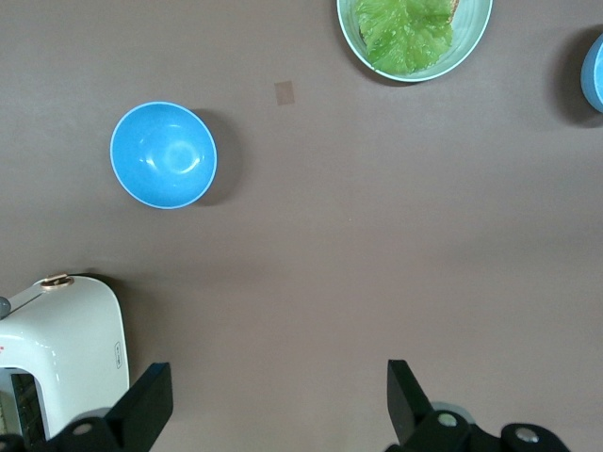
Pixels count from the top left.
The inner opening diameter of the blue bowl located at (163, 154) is 0.124 m.
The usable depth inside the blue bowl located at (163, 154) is 0.045 m.
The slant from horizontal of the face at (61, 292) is 90 degrees.
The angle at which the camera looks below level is 77 degrees.
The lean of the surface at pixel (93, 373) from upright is 3 degrees.
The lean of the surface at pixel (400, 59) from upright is 80 degrees.
